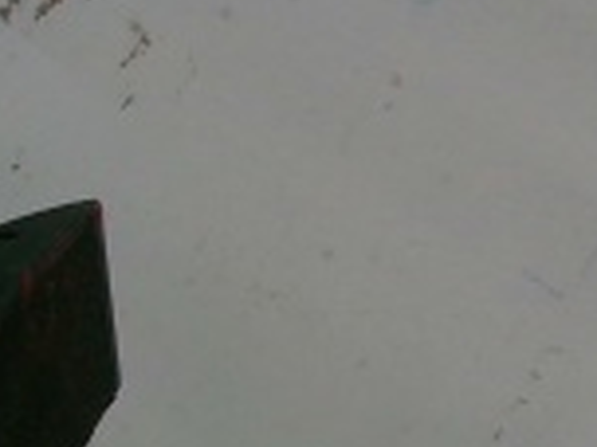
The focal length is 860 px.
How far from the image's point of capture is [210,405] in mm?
283

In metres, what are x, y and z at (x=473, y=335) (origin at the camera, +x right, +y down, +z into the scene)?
(0.056, 0.036, 0.269)

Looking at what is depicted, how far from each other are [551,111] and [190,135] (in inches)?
4.73

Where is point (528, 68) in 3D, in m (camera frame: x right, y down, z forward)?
(0.076, -0.051, 0.273)

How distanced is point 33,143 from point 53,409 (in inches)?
9.15

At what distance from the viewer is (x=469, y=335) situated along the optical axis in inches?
10.60

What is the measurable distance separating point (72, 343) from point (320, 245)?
19.7cm

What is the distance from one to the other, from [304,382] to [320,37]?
0.114m

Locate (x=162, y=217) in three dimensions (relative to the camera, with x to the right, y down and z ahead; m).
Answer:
(-0.044, -0.002, 0.291)

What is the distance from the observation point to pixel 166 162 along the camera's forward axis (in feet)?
0.960

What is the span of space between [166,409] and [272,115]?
10.2 cm

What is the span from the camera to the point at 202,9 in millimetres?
295

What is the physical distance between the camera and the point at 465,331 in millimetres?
270

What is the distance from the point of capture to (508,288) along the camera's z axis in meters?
0.268

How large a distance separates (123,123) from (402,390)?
0.421 feet

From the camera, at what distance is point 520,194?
0.270 m

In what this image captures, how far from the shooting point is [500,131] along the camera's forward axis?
27.3 cm

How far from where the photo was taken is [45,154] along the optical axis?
0.986ft
